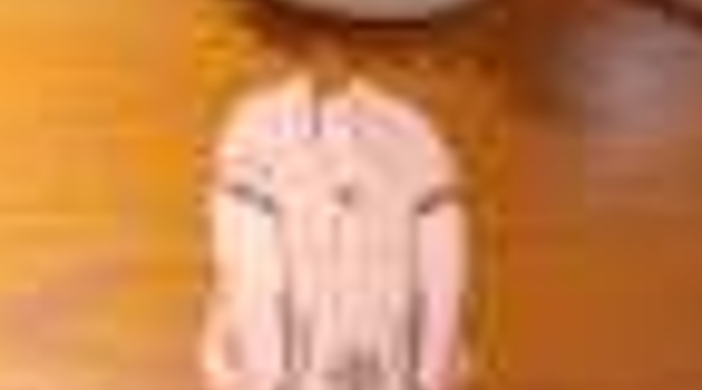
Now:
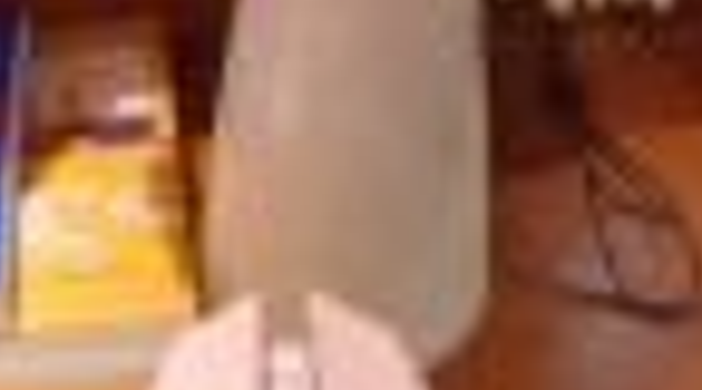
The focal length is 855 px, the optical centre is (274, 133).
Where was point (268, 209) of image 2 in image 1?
out of view
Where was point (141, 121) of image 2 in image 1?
out of view
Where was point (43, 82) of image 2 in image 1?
out of view
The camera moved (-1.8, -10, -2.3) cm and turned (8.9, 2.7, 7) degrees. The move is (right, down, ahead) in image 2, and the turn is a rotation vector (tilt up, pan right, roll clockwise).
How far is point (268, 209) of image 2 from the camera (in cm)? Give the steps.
Same point in image 1: out of view, so can't triangulate
Depth by eye ≈ 30.3 cm
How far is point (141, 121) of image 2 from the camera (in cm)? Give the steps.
Same point in image 1: out of view, so can't triangulate
Depth by eye ≈ 41.3 cm
